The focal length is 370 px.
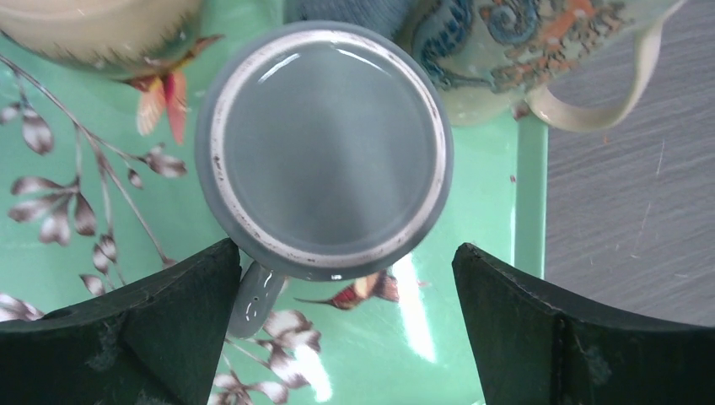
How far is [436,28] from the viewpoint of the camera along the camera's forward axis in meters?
0.180

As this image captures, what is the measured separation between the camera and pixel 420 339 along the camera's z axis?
0.236 metres

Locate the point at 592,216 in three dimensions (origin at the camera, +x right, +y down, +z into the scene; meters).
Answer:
(0.179, 0.007, 0.271)

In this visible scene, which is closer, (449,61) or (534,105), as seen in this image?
(449,61)

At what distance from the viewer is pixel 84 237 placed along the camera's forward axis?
7.65 inches

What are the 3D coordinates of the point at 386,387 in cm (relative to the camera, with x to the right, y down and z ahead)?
(2.1, 11.5, 23.1)

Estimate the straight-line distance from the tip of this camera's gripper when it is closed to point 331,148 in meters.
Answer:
0.044

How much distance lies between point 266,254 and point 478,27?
131mm

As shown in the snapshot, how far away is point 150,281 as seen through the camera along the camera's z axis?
0.325ft

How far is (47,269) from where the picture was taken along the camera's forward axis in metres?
0.191

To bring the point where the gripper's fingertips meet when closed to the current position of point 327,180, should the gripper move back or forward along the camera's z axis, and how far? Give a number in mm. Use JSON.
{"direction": "back", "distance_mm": 20}

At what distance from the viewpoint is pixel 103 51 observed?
0.488 ft

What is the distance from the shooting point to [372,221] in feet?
0.428

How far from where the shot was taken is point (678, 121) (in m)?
0.289

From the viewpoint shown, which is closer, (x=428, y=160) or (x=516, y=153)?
(x=428, y=160)

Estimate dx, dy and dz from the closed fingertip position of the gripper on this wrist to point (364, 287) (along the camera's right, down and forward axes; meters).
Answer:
(0.010, 0.032, 0.079)

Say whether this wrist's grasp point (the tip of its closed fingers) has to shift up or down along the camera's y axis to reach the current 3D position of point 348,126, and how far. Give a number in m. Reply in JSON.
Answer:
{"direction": "up", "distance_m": 0.047}

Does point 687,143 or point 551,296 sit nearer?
point 551,296

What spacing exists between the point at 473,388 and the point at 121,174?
10.08 inches

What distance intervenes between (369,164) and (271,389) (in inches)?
6.24

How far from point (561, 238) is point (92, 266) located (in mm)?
301

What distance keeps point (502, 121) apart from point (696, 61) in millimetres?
190

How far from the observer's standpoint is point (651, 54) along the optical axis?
0.534 feet

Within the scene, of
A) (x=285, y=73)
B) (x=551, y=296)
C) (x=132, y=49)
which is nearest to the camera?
(x=551, y=296)

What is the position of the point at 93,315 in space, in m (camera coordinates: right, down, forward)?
(-0.052, 0.022, 0.073)

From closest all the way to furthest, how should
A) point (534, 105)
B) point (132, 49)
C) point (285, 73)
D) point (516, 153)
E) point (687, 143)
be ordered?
1. point (285, 73)
2. point (132, 49)
3. point (534, 105)
4. point (516, 153)
5. point (687, 143)

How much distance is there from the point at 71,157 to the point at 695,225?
0.441 m
